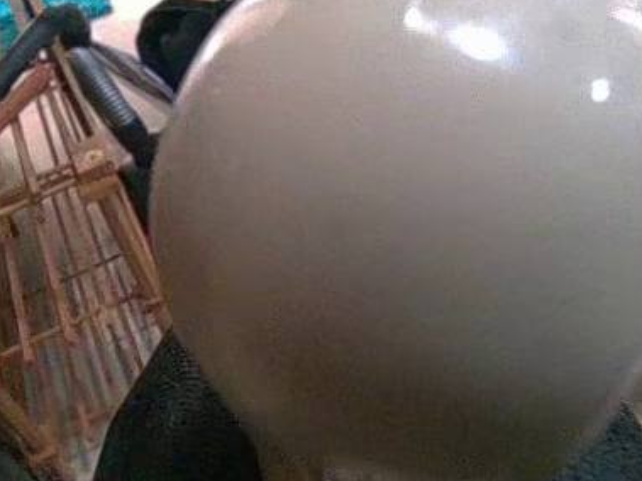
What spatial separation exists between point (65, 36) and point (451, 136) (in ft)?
2.907

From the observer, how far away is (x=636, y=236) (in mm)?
56

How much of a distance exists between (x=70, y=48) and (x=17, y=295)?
32.2 cm

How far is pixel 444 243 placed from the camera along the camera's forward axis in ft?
0.175

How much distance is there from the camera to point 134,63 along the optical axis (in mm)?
863

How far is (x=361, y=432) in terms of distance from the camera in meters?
0.062

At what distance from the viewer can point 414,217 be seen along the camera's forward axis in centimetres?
5.3

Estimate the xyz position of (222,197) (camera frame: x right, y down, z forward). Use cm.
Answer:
(-0.8, -0.4, 6.0)

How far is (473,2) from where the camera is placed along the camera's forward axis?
56 mm

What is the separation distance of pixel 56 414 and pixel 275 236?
989mm

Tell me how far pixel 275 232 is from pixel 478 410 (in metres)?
0.022

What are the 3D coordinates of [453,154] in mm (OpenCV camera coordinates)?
(10, -6, 53)

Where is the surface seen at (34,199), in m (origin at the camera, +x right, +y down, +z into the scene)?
(-0.256, -0.037, 0.610)

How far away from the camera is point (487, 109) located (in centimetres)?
5.3

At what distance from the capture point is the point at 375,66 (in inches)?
2.14

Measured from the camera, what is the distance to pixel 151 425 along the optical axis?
0.223 ft
